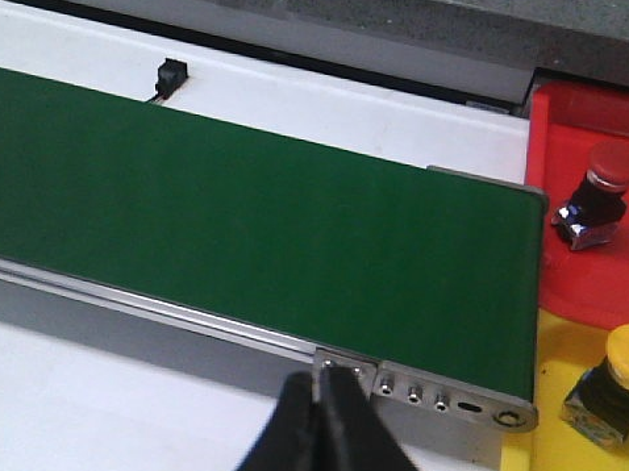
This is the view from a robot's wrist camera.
how far is it the point at (524, 354) to the point at (378, 362)
A: 35 millimetres
B: 167 millimetres
C: 77 millimetres
=> C
what depth is the point at (270, 44) at
A: 301 millimetres
B: 602 millimetres
=> B
how far away is the point at (99, 241) from the camera in this shot
A: 755 millimetres
B: 365 millimetres
C: 525 millimetres
D: 1085 millimetres
=> B
how much deeper in the frame is the point at (303, 74) than the point at (524, 354)
A: 455 millimetres
B: 260 millimetres
=> B
Find the depth of the point at (323, 451).
A: 183 millimetres
B: 44 millimetres
C: 90 millimetres
D: 376 millimetres
=> C
Has the point at (378, 362) got more than 500 millimetres of space between it and the camera?
A: No
B: Yes
=> A
